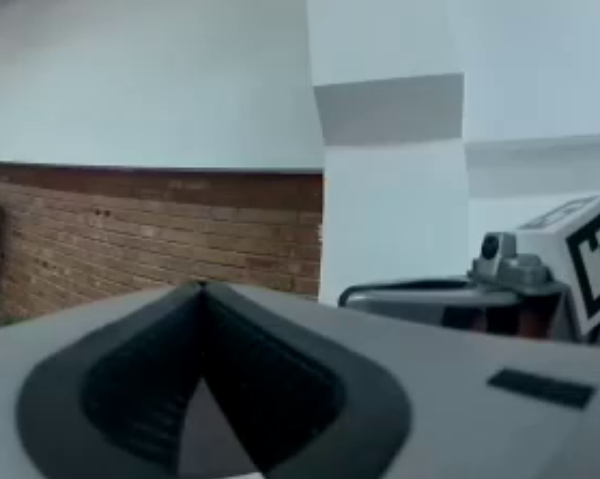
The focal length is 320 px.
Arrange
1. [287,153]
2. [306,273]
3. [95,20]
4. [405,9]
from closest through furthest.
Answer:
1. [405,9]
2. [287,153]
3. [306,273]
4. [95,20]

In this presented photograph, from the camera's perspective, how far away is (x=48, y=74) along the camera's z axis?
1411 mm

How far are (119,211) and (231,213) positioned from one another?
1.980ft

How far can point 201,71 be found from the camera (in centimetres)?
116.5

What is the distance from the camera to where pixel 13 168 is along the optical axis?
5.400 feet

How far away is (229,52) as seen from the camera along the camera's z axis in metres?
1.139

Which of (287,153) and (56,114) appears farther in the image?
(56,114)

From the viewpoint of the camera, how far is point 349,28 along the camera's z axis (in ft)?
2.701

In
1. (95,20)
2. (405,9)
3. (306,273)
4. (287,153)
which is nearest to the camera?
(405,9)

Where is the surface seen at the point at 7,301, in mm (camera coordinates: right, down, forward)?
(-1784, 563, 1625)

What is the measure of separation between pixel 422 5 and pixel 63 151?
68.05 inches

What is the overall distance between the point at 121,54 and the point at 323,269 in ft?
4.573

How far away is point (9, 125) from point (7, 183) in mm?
436

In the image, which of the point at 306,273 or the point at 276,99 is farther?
the point at 306,273

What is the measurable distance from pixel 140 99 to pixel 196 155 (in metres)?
0.436

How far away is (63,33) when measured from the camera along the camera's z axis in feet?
4.575

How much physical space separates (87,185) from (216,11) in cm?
114.4

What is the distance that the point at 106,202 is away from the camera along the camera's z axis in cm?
143.6

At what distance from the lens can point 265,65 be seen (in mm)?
1108

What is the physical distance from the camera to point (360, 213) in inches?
38.87

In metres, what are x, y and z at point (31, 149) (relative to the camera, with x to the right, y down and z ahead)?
(-1.557, -0.433, 1.426)

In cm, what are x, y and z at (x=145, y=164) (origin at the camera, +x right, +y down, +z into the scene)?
(-64.0, -29.2, 123.2)
